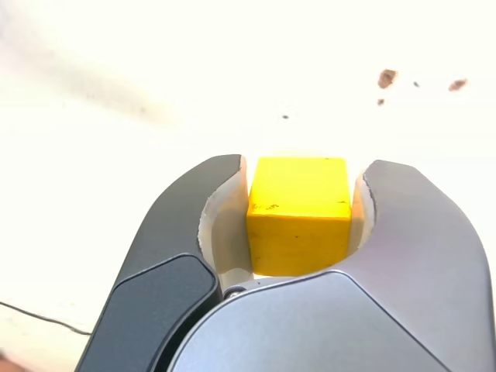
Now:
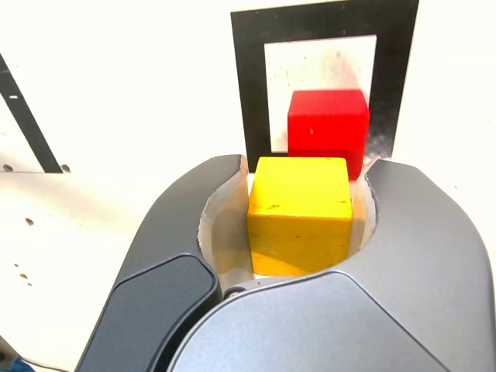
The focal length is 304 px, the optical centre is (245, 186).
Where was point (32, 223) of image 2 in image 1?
out of view
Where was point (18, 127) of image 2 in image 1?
out of view
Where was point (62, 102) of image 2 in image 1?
out of view
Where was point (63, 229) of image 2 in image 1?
out of view
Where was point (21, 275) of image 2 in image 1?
out of view
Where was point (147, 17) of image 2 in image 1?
out of view
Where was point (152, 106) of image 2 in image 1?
out of view
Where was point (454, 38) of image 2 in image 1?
out of view
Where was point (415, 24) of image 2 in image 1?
out of view
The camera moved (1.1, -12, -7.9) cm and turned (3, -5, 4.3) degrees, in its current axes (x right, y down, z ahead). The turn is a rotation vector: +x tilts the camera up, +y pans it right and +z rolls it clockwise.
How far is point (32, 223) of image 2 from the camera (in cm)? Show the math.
Match in image 1: out of view, so can't triangulate
Estimated depth ≈ 32.0 cm
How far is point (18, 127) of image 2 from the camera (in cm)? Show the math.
Match in image 1: out of view, so can't triangulate
Estimated depth ≈ 24.9 cm
